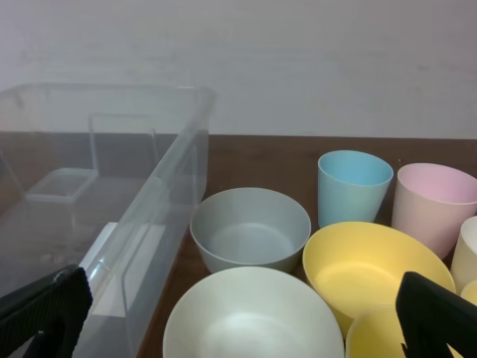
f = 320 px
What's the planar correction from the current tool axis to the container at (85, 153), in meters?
left by 0.227 m; down by 0.093 m
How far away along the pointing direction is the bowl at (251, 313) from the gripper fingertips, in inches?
around 5.0 in
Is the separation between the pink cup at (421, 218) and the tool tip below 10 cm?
no
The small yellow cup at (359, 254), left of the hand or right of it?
right
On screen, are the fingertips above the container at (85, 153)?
no
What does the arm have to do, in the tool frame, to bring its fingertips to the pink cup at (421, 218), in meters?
right by 0.175 m; down by 0.092 m; forward by 0.194 m
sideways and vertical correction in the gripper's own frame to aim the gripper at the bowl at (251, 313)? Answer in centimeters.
right by 1.0 cm; down by 14.5 cm
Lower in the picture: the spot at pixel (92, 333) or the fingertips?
the spot at pixel (92, 333)
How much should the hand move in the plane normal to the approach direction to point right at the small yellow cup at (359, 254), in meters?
right by 0.123 m; down by 0.138 m
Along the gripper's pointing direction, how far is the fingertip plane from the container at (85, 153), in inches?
around 14.6 in
